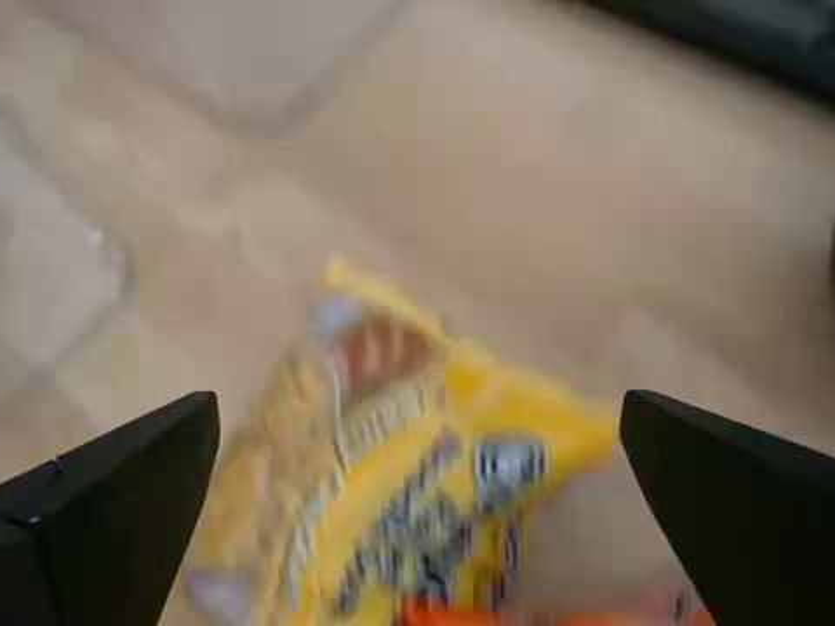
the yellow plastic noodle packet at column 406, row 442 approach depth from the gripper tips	0.06 metres
